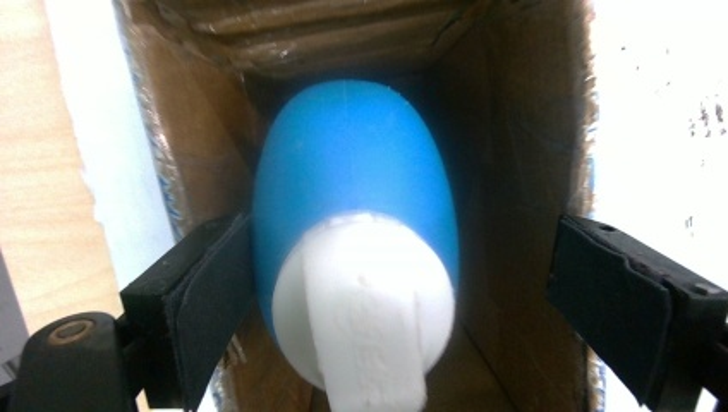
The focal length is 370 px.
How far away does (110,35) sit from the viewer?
0.23 metres

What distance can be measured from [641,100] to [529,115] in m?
0.21

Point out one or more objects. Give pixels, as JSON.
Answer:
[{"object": "blue bottle", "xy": [352, 184]}]

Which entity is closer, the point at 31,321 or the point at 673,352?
the point at 673,352

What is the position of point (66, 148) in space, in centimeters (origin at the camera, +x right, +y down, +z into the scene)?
(-19.9, -3.8, 24.7)

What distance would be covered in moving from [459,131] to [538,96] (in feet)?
0.21

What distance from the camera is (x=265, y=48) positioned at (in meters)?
0.14

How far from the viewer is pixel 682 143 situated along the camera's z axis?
10.37 inches

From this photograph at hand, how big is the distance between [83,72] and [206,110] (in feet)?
0.64

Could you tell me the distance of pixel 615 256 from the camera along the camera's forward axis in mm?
68

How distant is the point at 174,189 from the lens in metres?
0.09

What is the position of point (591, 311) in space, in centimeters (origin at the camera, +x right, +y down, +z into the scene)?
(4.7, 2.2, 7.6)

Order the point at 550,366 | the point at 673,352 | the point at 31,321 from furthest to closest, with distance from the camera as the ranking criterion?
the point at 31,321
the point at 550,366
the point at 673,352

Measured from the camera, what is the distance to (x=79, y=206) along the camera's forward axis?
0.831ft

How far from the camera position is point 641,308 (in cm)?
6.4

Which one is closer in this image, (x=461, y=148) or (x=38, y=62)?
(x=461, y=148)

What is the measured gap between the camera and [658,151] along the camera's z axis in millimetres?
263

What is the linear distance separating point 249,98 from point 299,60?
26 millimetres
